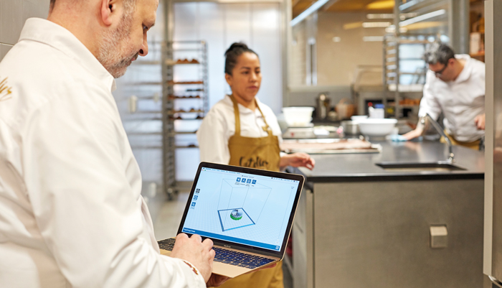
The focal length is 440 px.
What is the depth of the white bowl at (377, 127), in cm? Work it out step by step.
Edge pixels: (358, 123), (396, 123)
Real span ≈ 31.5 cm
Span in pixels = 396 - 358 = 38 px
Distance = focal length · real span / span in pixels = 440 · 31.5 / 38 = 364.7 cm
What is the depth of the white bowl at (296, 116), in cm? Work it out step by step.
Edge pixels: (281, 109), (314, 109)
Real span ≈ 28.1 cm
Span in pixels = 314 - 281 = 33 px
Distance = focal length · real span / span in pixels = 440 · 28.1 / 33 = 374.7 cm
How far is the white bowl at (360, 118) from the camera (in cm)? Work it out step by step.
Edge pixels: (350, 118), (367, 117)
Real span ≈ 16.6 cm
Span in pixels = √((367 - 350)² + (118 - 117)²) = 17 px
Distance = focal length · real span / span in pixels = 440 · 16.6 / 17 = 429.6 cm
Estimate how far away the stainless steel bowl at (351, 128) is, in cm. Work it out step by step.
Edge pixels: (340, 125), (358, 125)
Real span ≈ 15.8 cm
Span in pixels = 358 - 340 = 18 px
Distance = focal length · real span / span in pixels = 440 · 15.8 / 18 = 386.2 cm
